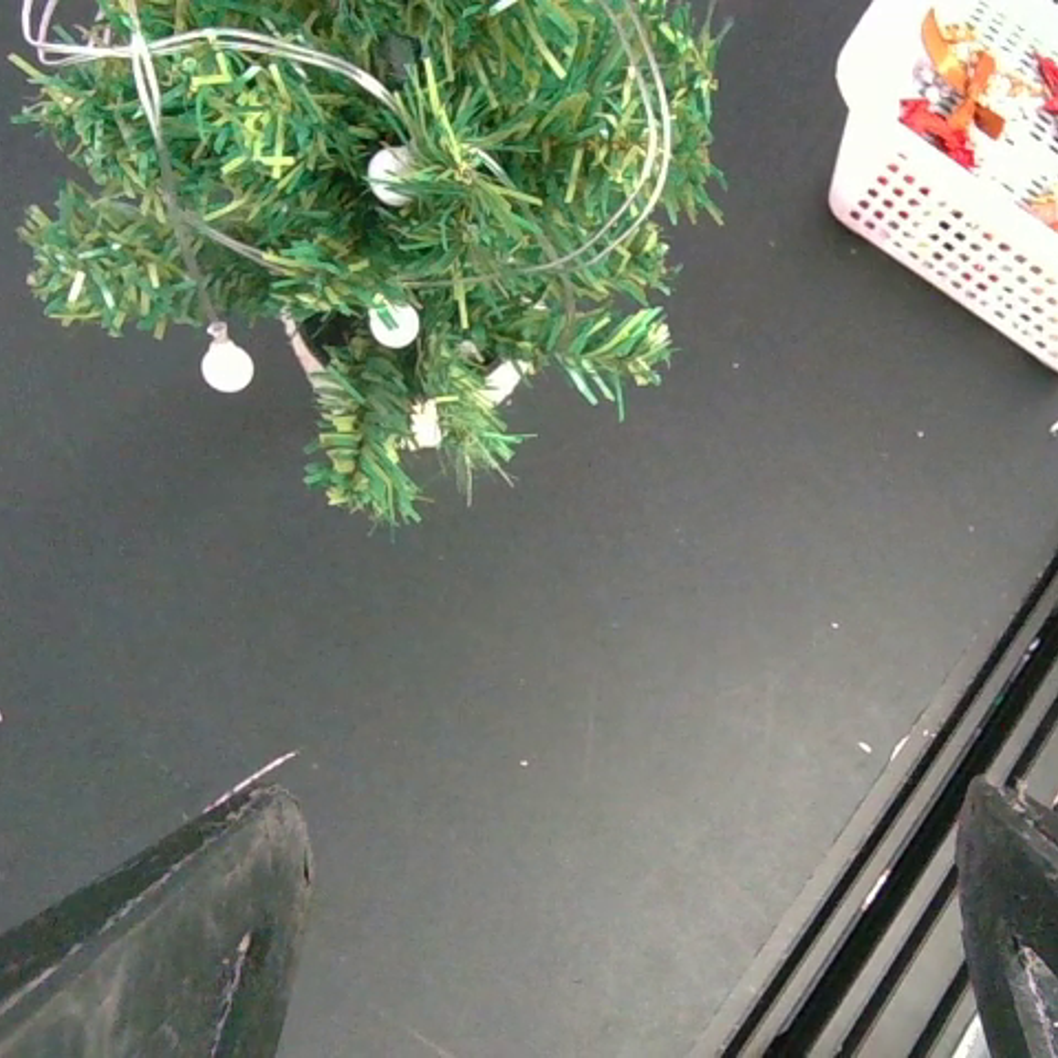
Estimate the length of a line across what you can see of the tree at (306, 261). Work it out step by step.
Actual size ~ 19.1 cm
Edges: (36, 261), (664, 261)
Size in pixels = 664 - 36 = 628 px
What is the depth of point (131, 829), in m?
0.348
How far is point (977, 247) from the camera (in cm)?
47.2
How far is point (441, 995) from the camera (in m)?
0.358
